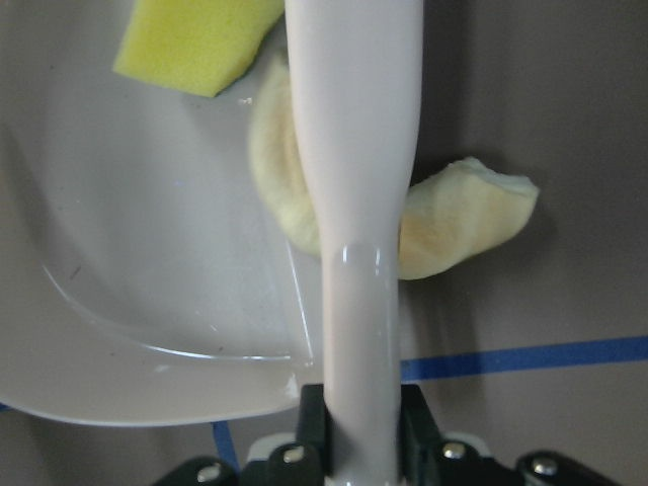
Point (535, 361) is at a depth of 191mm.
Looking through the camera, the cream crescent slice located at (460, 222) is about 172mm away.
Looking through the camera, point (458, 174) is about 173mm away.
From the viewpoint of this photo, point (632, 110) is 165mm away.
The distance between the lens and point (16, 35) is 214mm.
